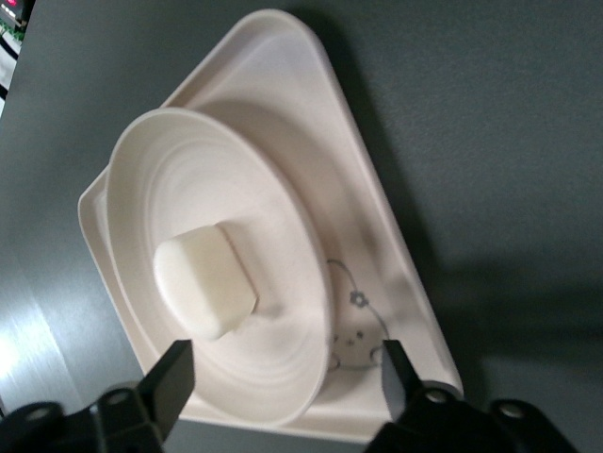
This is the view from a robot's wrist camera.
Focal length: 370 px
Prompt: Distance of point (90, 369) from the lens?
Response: Roughly 0.483 meters

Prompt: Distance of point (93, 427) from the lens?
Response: Roughly 0.101 meters

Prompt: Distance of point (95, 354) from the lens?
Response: Roughly 0.458 meters

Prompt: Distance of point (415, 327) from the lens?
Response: Roughly 0.174 meters

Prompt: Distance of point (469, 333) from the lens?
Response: Roughly 0.162 meters

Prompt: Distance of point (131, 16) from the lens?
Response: Roughly 0.246 meters

